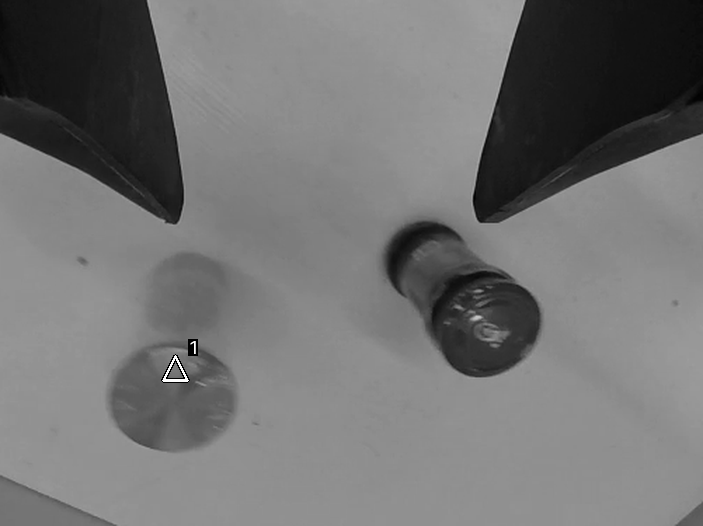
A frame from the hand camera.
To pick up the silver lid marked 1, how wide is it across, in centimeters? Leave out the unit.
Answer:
6.7
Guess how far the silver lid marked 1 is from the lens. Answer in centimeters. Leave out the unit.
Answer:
29.2
